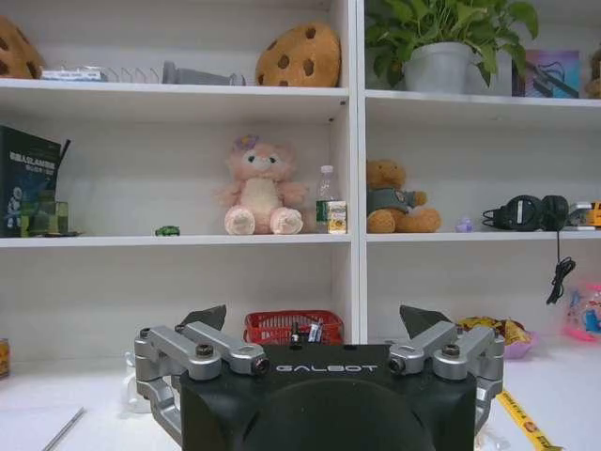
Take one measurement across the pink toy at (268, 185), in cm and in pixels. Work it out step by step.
True size: about 19.0 cm
Endpoints: (231, 185), (303, 185)
Size in the image = 303 - 231 = 72 px
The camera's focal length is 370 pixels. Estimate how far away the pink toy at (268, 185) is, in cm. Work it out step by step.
Depth = focal length * true size / size in the image = 370 * 19.0 / 72 = 97.6 cm
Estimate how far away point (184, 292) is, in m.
1.062
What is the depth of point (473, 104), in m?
0.928
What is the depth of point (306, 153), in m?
1.098
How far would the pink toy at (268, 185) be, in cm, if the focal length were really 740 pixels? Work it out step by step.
Depth = focal length * true size / size in the image = 740 * 19.0 / 72 = 195.3 cm
